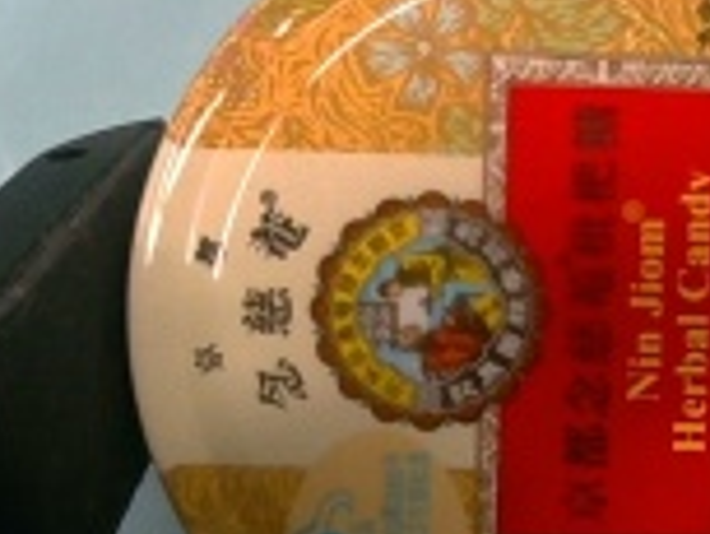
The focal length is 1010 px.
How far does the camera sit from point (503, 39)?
7.0 cm

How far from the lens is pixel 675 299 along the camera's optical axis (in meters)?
0.069

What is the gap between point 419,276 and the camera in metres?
0.070

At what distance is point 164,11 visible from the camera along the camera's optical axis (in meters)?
0.114

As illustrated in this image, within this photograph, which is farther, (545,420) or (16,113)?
(16,113)

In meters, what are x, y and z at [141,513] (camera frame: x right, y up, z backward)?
(-0.023, -0.027, -0.113)

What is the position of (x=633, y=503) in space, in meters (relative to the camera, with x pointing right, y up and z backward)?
(0.020, -0.017, -0.070)

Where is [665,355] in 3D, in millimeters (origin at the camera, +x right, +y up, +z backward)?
(22, -6, -69)

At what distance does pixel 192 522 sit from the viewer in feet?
0.240

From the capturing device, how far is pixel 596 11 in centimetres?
7.0

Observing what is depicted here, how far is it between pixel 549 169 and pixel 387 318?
0.051 feet

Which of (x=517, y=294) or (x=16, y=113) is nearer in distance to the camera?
(x=517, y=294)

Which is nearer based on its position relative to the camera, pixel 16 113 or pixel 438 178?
pixel 438 178

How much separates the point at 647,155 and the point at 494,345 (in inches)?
0.68

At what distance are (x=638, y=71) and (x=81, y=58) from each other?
6.8 cm

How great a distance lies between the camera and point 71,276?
0.073 m

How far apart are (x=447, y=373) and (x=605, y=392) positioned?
1.1cm

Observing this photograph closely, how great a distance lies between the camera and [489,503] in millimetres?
71

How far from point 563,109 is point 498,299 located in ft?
0.046

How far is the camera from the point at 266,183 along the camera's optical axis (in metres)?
0.071

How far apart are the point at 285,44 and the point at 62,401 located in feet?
0.094
